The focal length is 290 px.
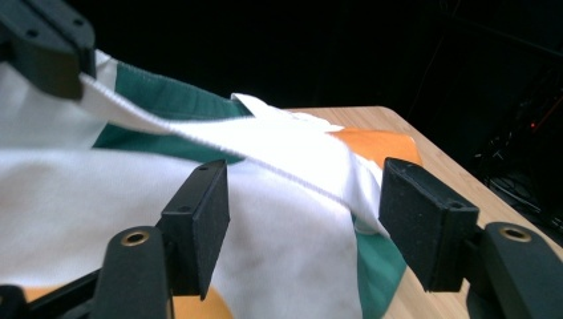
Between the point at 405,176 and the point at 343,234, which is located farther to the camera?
the point at 343,234

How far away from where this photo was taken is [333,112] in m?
0.501

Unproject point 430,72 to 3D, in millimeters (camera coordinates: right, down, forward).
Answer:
(668, -387, 1279)

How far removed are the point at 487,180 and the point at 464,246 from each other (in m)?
1.922

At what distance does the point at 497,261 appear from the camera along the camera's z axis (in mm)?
57

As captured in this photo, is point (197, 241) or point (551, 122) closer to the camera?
point (197, 241)

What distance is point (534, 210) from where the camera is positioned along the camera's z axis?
1472 millimetres

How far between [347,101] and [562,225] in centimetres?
119.5

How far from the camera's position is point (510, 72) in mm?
1183

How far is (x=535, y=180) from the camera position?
1491mm

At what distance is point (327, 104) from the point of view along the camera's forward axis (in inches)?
51.40

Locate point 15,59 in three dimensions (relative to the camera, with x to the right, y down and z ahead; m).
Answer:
(-0.088, -0.033, 0.096)

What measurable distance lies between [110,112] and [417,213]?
0.379 ft

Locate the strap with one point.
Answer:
[219, 133]

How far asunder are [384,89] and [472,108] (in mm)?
408

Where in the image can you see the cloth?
[286,233]

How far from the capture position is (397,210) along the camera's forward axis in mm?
90

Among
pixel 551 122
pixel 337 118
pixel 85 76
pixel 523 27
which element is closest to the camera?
pixel 85 76

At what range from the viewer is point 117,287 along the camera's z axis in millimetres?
48
